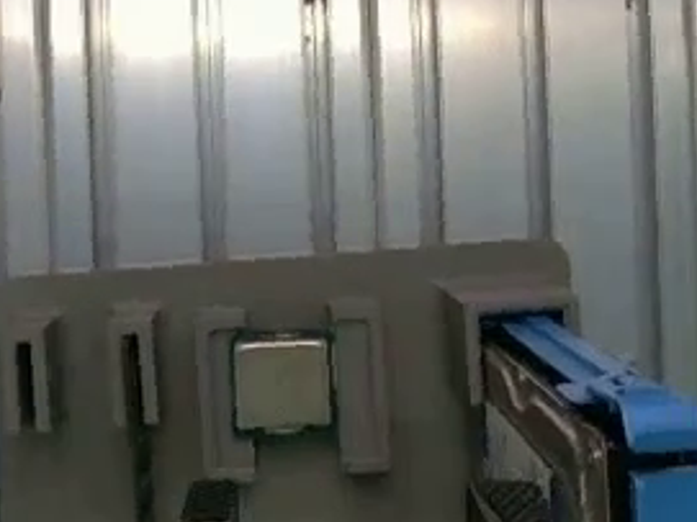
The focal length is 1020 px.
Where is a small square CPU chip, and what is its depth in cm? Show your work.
Location: (284, 384)
Opposite edges: (235, 387), (330, 387)
Apparent size = 330 − 235 = 95 px
Physical size ≈ 3.3 cm
Distance = focal length × physical size ÷ apparent size = 1020 × 3.3 ÷ 95 = 35.4 cm
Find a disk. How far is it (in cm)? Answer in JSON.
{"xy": [605, 459], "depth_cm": 22.0}
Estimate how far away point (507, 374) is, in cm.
30.2
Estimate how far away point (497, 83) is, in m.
0.38
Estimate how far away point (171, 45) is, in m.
0.37
